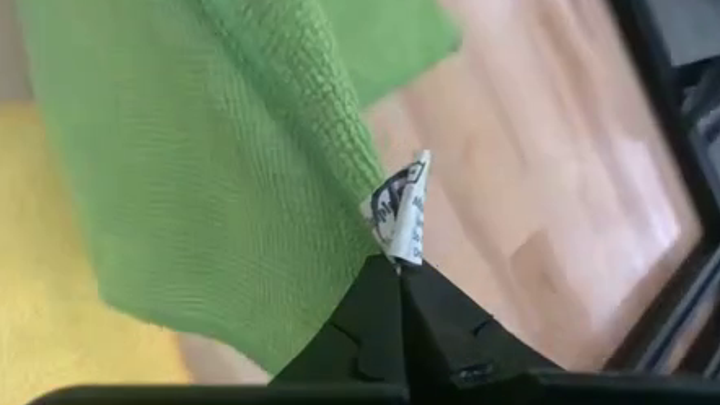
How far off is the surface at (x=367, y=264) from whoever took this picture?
10 centimeters

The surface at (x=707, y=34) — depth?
247 centimeters

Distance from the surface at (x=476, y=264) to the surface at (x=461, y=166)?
6 centimeters

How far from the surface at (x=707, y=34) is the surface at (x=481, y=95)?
271 centimeters

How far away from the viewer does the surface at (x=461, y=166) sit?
33 centimeters

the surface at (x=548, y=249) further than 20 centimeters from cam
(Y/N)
Y

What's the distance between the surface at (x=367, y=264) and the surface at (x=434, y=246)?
21 centimeters

